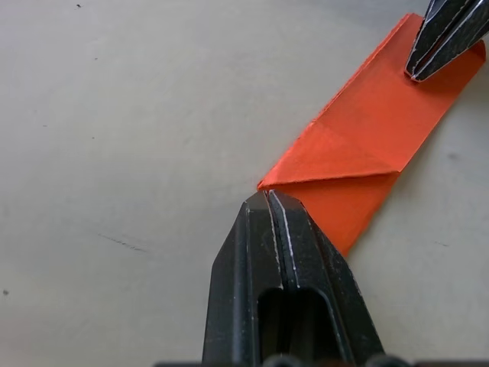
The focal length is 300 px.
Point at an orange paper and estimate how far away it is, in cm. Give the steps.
Position in the image: (344, 164)
Opposite edges: (339, 91), (415, 150)
Apparent span = sqrt((415 - 339)^2 + (150 - 91)^2) = 96 px
Physical span: about 3.7 cm
Depth = focal length * physical span / apparent span = 300 * 3.7 / 96 = 11.6 cm
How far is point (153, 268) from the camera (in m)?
0.094
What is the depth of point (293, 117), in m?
0.116
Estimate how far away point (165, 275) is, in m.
0.094
